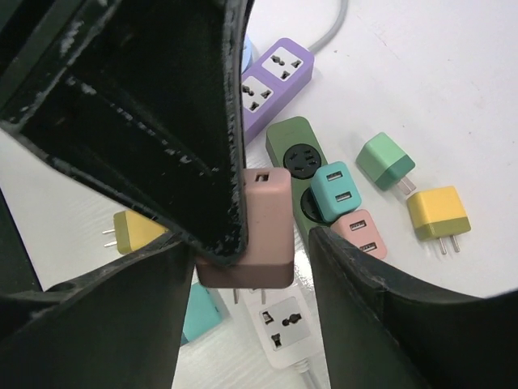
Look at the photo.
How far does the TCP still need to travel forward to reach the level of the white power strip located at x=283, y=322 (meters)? 0.006 meters
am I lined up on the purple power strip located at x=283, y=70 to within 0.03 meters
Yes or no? No
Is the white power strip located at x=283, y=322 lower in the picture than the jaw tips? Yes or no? Yes
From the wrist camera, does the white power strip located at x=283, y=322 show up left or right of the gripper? Right
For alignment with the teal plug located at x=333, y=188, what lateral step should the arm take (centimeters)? Right: 6.2 centimeters
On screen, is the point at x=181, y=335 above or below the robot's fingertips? Below
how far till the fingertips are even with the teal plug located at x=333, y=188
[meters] 0.080 meters
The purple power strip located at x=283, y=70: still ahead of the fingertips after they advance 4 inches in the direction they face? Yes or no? Yes
